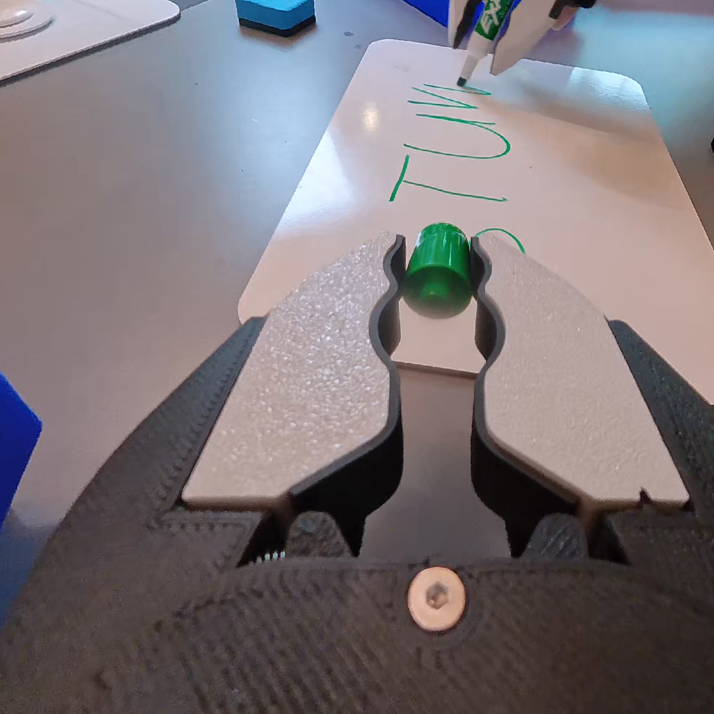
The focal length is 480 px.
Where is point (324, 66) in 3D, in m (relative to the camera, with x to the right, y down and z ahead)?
(-0.026, -0.223, 0.340)

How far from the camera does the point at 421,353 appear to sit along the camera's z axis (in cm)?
19.6

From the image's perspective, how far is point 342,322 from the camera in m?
0.096

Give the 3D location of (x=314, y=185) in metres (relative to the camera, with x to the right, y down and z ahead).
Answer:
(-0.023, -0.097, 0.258)

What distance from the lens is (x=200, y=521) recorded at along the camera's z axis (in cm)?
7.0

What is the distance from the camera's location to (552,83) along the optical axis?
0.333 metres

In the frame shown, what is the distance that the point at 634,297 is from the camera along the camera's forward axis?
0.210m

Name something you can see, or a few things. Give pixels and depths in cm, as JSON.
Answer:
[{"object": "white whiteboard", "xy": [579, 195], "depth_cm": 25.4}, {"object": "green marker cap", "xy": [437, 275], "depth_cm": 11.5}, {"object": "blue eraser", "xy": [275, 7], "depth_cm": 35.5}]

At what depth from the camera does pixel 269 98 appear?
12.31 inches

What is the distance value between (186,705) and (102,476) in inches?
1.37

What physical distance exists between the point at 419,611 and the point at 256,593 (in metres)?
0.017

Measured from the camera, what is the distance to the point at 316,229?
0.238 m

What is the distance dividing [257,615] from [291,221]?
21.0 cm

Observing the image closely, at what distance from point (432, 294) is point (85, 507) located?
77 millimetres

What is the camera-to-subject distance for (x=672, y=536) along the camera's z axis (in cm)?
5.9
